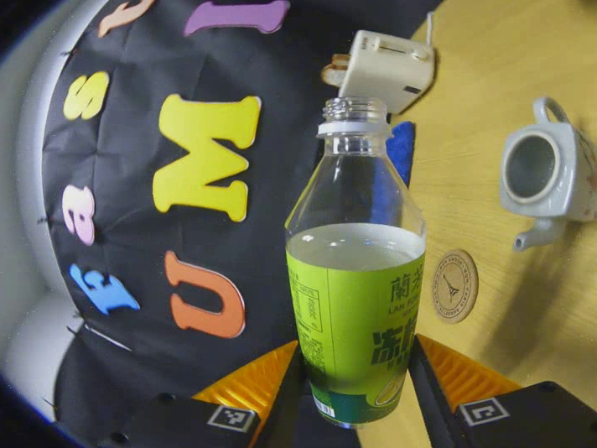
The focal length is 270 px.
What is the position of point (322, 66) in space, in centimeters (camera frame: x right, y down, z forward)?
(3.8, -45.9, 58.0)

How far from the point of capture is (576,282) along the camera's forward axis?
9.4cm

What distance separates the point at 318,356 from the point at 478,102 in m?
0.330

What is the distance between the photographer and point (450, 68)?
0.299m

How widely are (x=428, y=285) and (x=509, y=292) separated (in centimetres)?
15.3

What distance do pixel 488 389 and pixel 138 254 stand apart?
2.965 feet

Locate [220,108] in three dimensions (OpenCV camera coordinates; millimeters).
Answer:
(-217, -335, 620)

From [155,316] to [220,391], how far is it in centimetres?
87.1

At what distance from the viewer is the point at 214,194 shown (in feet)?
2.147

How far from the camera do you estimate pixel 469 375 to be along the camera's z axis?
0.077 meters

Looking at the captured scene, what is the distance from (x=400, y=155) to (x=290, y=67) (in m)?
0.407

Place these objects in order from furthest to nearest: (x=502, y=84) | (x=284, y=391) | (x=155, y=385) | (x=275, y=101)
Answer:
(x=155, y=385) > (x=275, y=101) > (x=502, y=84) > (x=284, y=391)

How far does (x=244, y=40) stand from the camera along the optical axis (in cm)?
58.6

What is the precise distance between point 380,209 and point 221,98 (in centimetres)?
68.1

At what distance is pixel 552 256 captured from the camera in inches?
4.76

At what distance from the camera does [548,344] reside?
0.102 metres

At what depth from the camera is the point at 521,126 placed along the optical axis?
160 mm

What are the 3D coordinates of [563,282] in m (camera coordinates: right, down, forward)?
(0.168, 0.043, 0.105)

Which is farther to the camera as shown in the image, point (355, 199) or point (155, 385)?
point (155, 385)

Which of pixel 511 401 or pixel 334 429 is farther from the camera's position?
pixel 334 429

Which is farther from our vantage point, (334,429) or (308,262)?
(334,429)

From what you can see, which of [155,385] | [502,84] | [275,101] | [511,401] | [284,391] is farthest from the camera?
[155,385]

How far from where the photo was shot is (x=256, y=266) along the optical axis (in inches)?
26.92
